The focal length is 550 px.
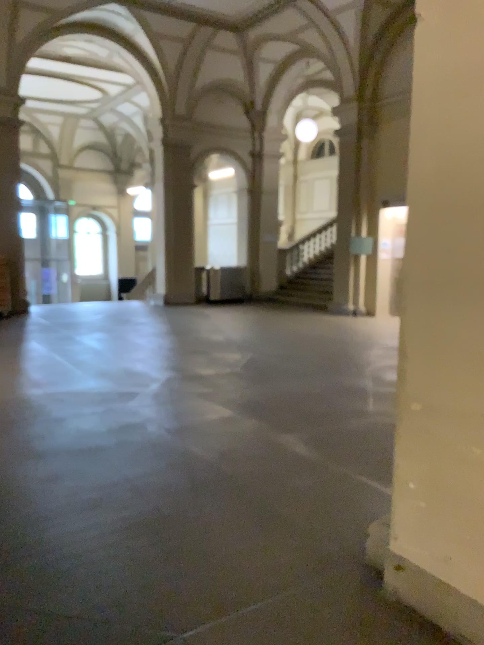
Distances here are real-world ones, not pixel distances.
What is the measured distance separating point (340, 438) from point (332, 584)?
1.96 meters

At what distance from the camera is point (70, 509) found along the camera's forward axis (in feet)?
10.5

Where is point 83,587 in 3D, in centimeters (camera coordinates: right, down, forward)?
(-73, 122, 249)

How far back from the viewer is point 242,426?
471 centimetres

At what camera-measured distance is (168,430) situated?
15.0ft

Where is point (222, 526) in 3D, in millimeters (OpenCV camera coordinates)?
(-118, 1148, 3039)

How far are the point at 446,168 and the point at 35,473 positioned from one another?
3.17 meters

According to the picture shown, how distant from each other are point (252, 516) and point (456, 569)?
1288 mm

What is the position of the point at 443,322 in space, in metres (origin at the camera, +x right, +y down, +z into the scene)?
(0.78, 0.01, 2.12)

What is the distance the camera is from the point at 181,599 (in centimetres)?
241

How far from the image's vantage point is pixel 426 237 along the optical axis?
218 cm

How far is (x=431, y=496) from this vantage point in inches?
87.8

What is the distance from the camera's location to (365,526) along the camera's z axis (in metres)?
3.03

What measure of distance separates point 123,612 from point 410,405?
1.50m

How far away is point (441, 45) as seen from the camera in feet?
6.78

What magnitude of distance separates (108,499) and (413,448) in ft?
6.38

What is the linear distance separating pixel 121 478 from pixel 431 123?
2828 mm

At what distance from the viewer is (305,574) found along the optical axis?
8.54ft
